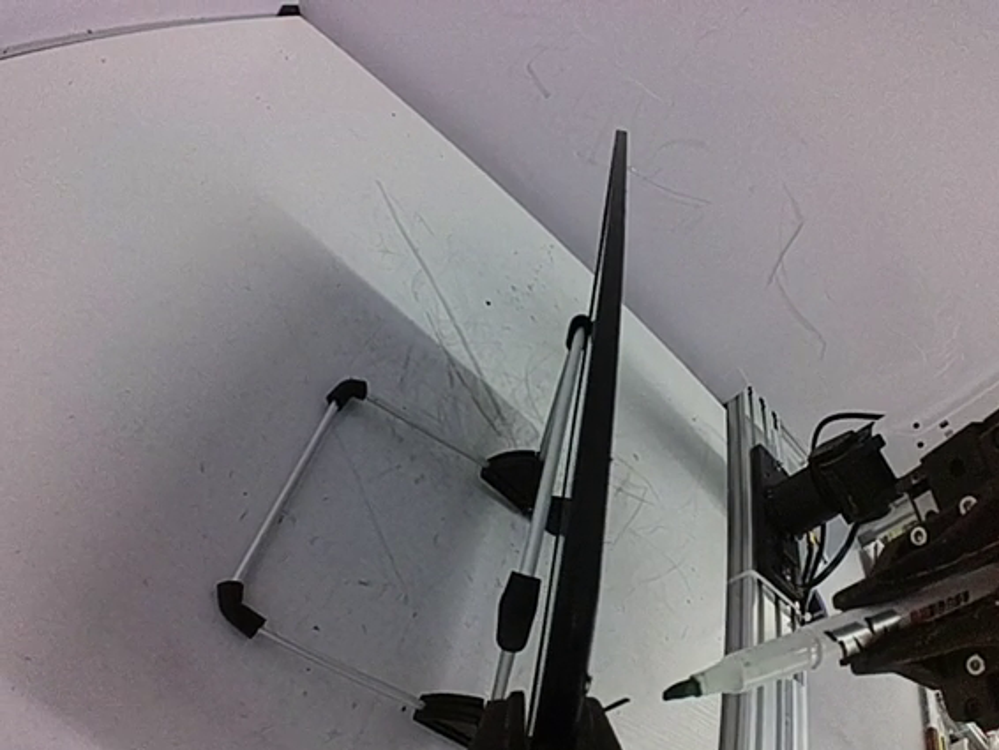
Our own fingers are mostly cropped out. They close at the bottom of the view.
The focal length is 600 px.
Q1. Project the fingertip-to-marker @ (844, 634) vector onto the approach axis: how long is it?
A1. 19 mm

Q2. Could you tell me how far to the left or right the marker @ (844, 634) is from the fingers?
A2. Right 63 mm

